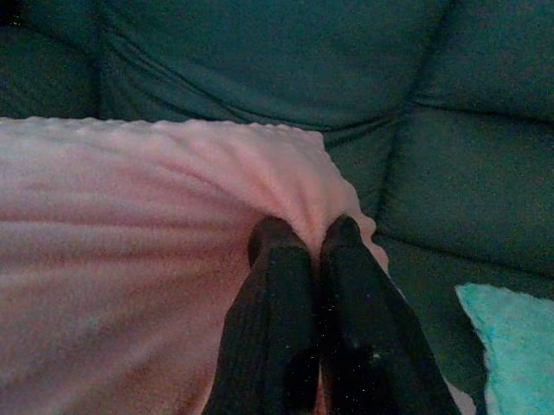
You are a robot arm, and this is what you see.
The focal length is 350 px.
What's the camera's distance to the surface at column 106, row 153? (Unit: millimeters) 104
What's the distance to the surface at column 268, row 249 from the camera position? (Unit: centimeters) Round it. 8
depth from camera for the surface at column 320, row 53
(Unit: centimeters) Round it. 47
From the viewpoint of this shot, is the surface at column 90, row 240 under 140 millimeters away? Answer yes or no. Yes
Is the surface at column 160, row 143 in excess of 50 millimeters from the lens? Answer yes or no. Yes
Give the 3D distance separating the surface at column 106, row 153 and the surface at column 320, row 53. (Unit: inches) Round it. 17
